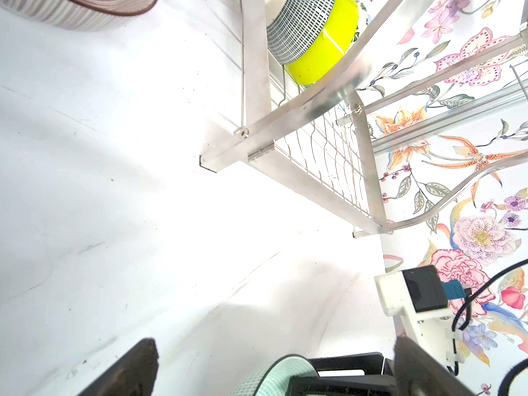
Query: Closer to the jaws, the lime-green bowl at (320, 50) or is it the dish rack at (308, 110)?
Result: the dish rack
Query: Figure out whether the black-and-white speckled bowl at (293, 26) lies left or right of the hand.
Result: right
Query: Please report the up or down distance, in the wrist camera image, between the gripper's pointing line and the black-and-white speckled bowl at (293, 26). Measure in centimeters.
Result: 13.7 centimeters up
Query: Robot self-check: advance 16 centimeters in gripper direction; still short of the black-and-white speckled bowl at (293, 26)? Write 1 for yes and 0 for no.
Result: 1
